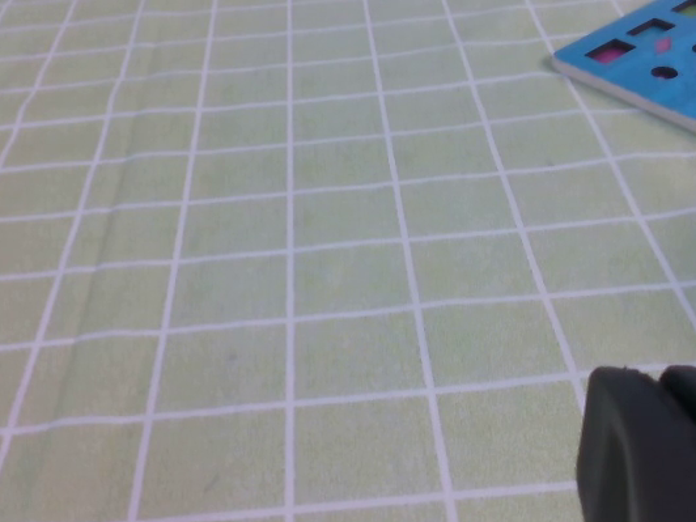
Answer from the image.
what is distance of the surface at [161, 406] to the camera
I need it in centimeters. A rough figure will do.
About 28 cm.
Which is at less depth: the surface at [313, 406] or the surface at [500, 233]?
The surface at [313, 406].
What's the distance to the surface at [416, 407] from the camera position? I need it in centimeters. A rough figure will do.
About 27 cm.
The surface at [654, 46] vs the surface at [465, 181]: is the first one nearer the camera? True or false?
False.
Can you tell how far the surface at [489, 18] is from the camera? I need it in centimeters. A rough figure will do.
About 48 cm.
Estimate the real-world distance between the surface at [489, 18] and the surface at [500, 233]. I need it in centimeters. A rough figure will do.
About 20 cm.
